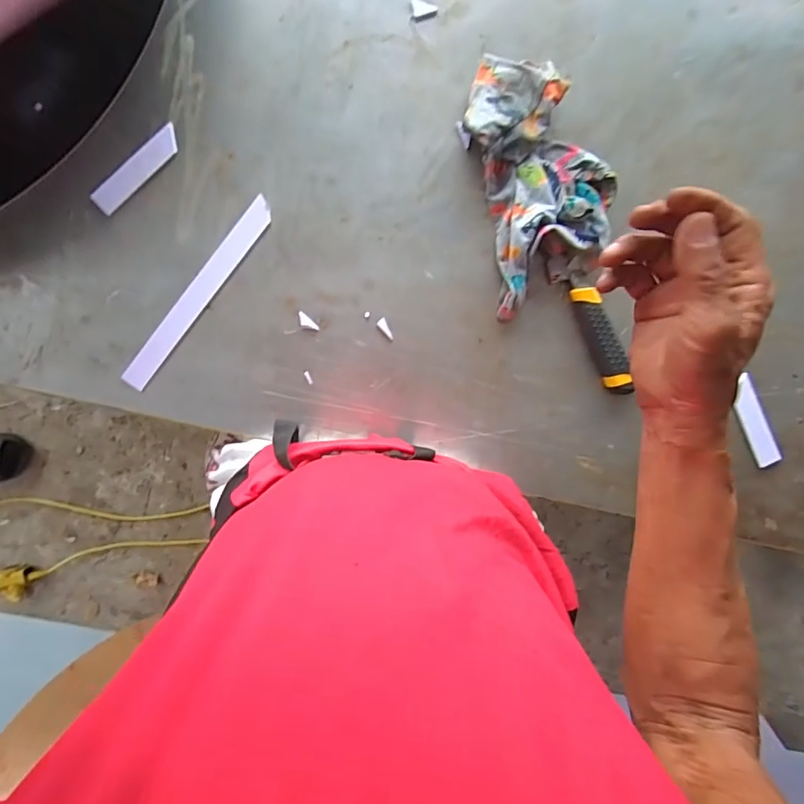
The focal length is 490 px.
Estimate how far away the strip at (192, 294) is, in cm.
54.1
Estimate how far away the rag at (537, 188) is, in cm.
53.9
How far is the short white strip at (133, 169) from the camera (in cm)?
52.3
